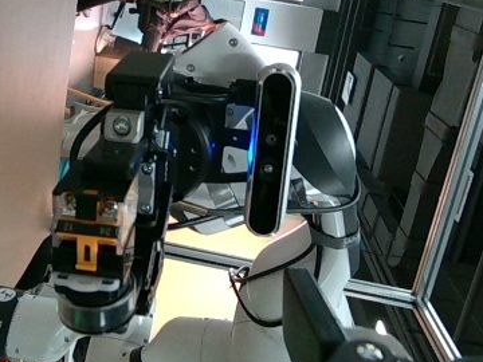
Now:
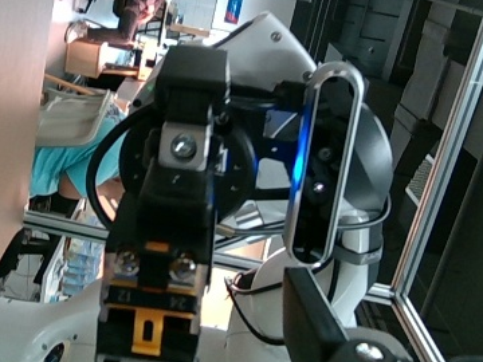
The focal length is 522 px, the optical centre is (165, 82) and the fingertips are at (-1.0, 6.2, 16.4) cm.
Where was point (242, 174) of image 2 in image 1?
[198, 157]
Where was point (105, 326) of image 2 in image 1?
[57, 250]
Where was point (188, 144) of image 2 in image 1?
[126, 123]
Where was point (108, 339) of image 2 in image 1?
[59, 260]
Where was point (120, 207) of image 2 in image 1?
[71, 168]
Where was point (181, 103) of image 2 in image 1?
[124, 94]
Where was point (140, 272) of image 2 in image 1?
[77, 208]
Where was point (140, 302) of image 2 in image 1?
[79, 231]
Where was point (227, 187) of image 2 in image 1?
[185, 167]
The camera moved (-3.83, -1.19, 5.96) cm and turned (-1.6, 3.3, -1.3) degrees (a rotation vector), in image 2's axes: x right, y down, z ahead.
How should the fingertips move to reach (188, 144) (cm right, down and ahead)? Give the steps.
In image 1: (126, 123)
Lens distortion: small
With the camera's turn undone = (126, 123) rotated by (1.6, -3.3, 1.3) degrees = (95, 107)
Disparity in x = 95 - 188 = -93 px
Pixels from centre = 95 - 165 = -70 px
Depth = (focal length · move right - pixels from centre · move ahead) / disparity = (522 · (-3.83) - (-70) · 5.96) / (-93) = (-1999.26 - (-417.2)) / (-93) = -1582.06 / (-93) = 17.0 cm
Right of the camera = (x - centre x) · depth / focal length = (188 - 165) · 17.0 / 522 = 0.7 cm
Down from the camera = (y - centre y) · depth / focal length = (144 - 82) · 17.0 / 522 = 2.0 cm
From the fingertips = (right, down, depth) - fingertips = (0.7, 2.0, 17.0) - (-1.0, 6.2, 16.4) = (1.7, -4.2, 0.6) cm
If I closed now, would that point be between the fingertips? no
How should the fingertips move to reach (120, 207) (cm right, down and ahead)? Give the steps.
In image 1: (71, 168)
Lens distortion: small
With the camera's turn undone = (71, 168) rotated by (1.6, -3.3, 1.3) degrees = (38, 152)
Disparity in x = 38 - 120 = -82 px
Pixels from centre = 38 - 165 = -127 px
Depth = (focal length · move right - pixels from centre · move ahead) / disparity = (522 · (-3.83) - (-127) · 5.96) / (-82) = (-1999.26 - (-756.92)) / (-82) = -1242.34 / (-82) = 15.2 cm
Right of the camera = (x - centre x) · depth / focal length = (120 - 165) · 15.2 / 522 = -1.3 cm
Down from the camera = (y - centre y) · depth / focal length = (207 - 82) · 15.2 / 522 = 3.6 cm
From the fingertips = (right, down, depth) - fingertips = (-1.3, 3.6, 15.2) - (-1.0, 6.2, 16.4) = (-0.3, -2.6, -1.2) cm
If I closed now, would that point be between the fingertips? no
